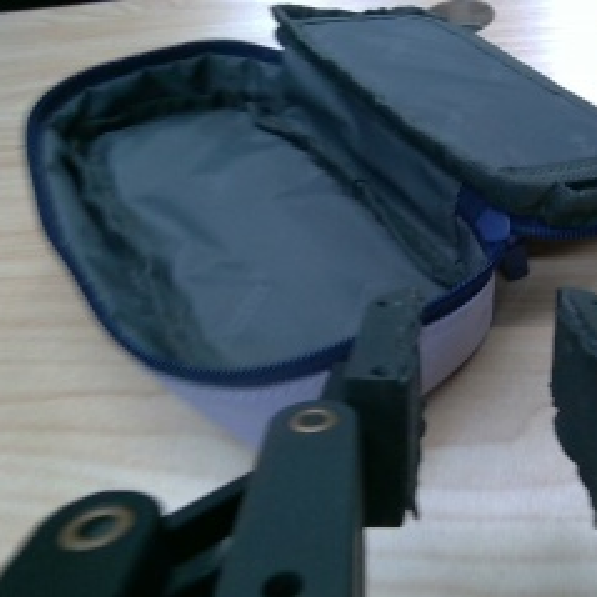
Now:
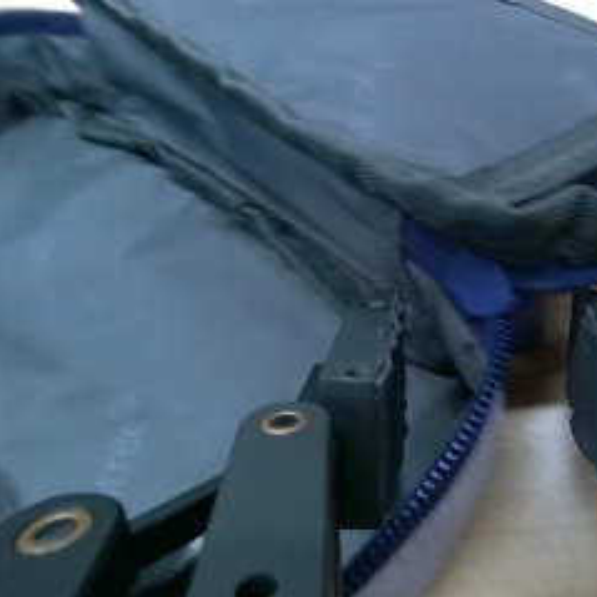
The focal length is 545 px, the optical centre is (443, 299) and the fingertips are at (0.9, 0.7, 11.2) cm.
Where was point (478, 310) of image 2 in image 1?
[490, 238]
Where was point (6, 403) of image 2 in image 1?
[189, 257]
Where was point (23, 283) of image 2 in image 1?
[205, 199]
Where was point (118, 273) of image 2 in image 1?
[267, 205]
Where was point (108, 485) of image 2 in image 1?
[244, 312]
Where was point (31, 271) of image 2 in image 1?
[210, 193]
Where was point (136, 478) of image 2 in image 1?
[259, 311]
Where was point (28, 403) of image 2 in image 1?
[202, 261]
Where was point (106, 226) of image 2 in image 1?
[263, 178]
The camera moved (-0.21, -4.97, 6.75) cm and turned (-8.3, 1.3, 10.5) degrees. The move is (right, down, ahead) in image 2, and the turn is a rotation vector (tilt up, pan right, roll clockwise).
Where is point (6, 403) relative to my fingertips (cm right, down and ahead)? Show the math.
In image 1: (189, 257)
Lens distortion: small
Corrected for the turn = (189, 257) rotated by (8.3, -1.3, -10.5) degrees = (159, 226)
Disparity in y = 226 - 403 = -177 px
Pixels from centre = 226 - 299 = -73 px
Depth = (focal length * move down - pixels from centre * move ahead) / disparity = (545 * (-4.97) - (-73) * 6.75) / (-177) = (-2708.65 - (-492.75)) / (-177) = -2215.9 / (-177) = 12.5 cm
Right of the camera = (x - centre x) * depth / focal length = (6 - 443) * 12.5 / 545 = -10.0 cm
Down from the camera = (y - centre y) * depth / focal length = (403 - 299) * 12.5 / 545 = 2.4 cm
From the fingertips = (right, down, depth) - fingertips = (-10.0, 2.4, 12.5) - (0.9, 0.7, 11.2) = (-10.9, 1.7, 1.3) cm
Would the fingertips close on that exact spot? no
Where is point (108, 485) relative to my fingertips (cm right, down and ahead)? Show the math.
In image 1: (244, 312)
Lens distortion: small
Corrected for the turn = (244, 312) rotated by (8.3, -1.3, -10.5) degrees = (228, 271)
Disparity in y = 271 - 485 = -214 px
Pixels from centre = 271 - 299 = -28 px
Depth = (focal length * move down - pixels from centre * move ahead) / disparity = (545 * (-4.97) - (-28) * 6.75) / (-214) = (-2708.65 - (-189)) / (-214) = -2519.65 / (-214) = 11.8 cm
Right of the camera = (x - centre x) * depth / focal length = (108 - 443) * 11.8 / 545 = -7.3 cm
Down from the camera = (y - centre y) * depth / focal length = (485 - 299) * 11.8 / 545 = 4.0 cm
From the fingertips = (right, down, depth) - fingertips = (-7.3, 4.0, 11.8) - (0.9, 0.7, 11.2) = (-8.2, 3.3, 0.6) cm
Would the fingertips close on that exact spot? no
